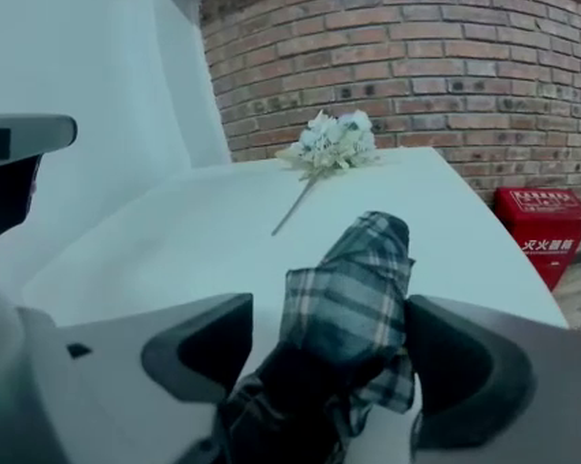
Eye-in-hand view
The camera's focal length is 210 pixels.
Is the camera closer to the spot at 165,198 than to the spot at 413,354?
no
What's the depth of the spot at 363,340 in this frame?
Estimated at 0.089m.
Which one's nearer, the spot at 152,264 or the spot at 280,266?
Pretty sure it's the spot at 280,266.
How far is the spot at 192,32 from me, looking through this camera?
That's 0.544m.
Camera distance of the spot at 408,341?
It's roughly 0.098m from the lens.
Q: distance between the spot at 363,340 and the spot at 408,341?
They're about 0.033m apart.
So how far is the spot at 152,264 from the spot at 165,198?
Around 0.279m, point to point.
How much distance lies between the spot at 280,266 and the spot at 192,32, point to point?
roughly 0.925m
